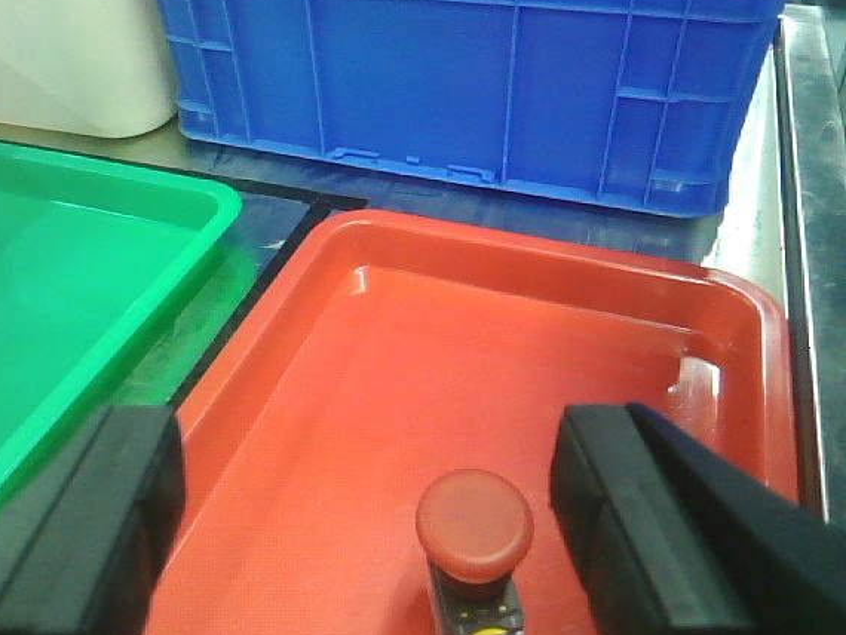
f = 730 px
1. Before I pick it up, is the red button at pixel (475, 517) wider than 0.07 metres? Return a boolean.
false
